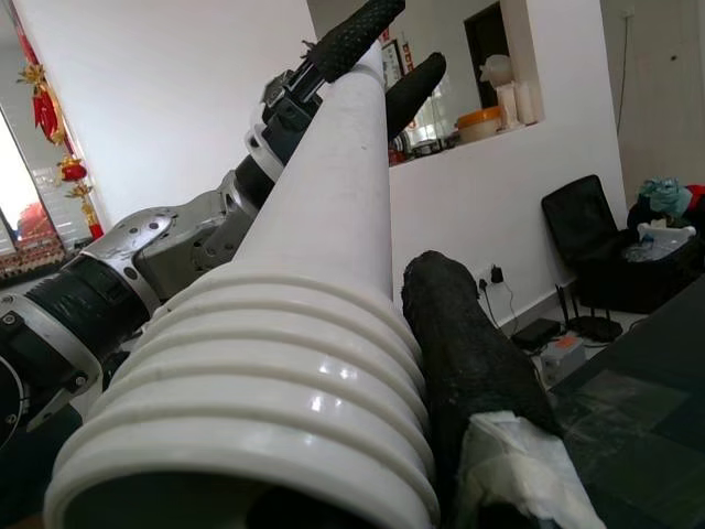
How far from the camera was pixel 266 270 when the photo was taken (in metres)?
0.086

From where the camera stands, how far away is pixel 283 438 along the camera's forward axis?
0.063 meters

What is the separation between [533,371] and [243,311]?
53mm

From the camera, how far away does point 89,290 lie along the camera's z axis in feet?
0.797

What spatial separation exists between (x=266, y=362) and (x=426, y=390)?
0.101 ft

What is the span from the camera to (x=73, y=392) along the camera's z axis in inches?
9.57

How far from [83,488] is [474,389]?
0.200 feet

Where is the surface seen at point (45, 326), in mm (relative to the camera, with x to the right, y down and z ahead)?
(-158, 34, 227)

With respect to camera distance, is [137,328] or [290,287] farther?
[137,328]

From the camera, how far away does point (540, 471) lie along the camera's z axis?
6.3 cm

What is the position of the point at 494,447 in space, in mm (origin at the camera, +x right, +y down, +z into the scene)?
(21, 28, 67)

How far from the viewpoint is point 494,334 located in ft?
0.264

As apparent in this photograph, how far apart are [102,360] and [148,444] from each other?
0.745 feet

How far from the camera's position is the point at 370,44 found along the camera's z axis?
0.832 feet

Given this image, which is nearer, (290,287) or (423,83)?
(290,287)

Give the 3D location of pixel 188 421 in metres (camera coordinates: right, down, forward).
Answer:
(-0.023, 0.023, 0.063)

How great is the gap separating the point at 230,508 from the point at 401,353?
3.9 centimetres

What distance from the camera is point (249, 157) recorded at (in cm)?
26.0

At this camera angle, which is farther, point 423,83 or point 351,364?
point 423,83

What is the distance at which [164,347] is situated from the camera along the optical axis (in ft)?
0.248
